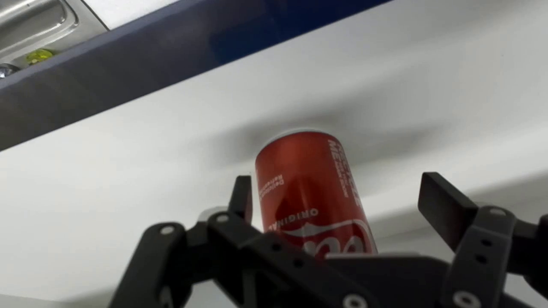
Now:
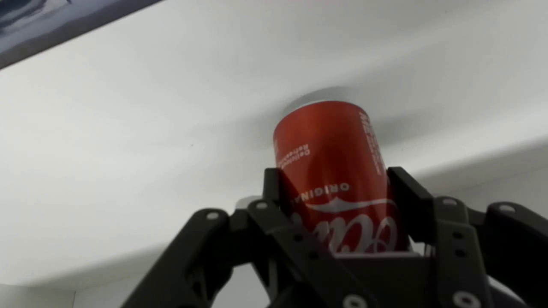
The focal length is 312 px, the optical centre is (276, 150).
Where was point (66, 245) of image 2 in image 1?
[113, 263]
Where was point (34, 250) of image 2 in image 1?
[83, 267]
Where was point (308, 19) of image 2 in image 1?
[376, 63]
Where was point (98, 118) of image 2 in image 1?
[174, 150]
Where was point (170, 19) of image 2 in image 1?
[256, 67]
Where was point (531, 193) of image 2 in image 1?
out of view
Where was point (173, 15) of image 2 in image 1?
[259, 64]
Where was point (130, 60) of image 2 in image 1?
[214, 101]
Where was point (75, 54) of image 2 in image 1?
[169, 98]
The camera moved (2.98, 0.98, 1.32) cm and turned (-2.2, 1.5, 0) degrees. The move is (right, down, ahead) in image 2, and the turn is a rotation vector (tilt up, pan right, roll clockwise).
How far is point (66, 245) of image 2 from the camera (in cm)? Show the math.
In image 1: (113, 263)
Lens distortion: small
Corrected for the turn = (113, 263) rotated by (2.2, -1.5, 0) degrees = (105, 251)
Shift in x = 105 - 66 = 39 px
Pixels from centre = 105 - 276 = -171 px
Depth = (focal length * move right - pixels from centre * move ahead) / shift = (312 * 2.98 - (-171) * 1.32) / 39 = (929.76 - (-225.72)) / 39 = 1155.48 / 39 = 29.6 cm
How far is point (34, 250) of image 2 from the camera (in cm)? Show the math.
In image 1: (83, 267)
Lens distortion: small
Corrected for the turn = (83, 267) rotated by (2.2, -1.5, 0) degrees = (74, 255)
Shift in x = 74 - 34 = 40 px
Pixels from centre = 74 - 276 = -202 px
Depth = (focal length * move right - pixels from centre * move ahead) / shift = (312 * 2.98 - (-202) * 1.32) / 40 = (929.76 - (-266.64)) / 40 = 1196.4 / 40 = 29.9 cm
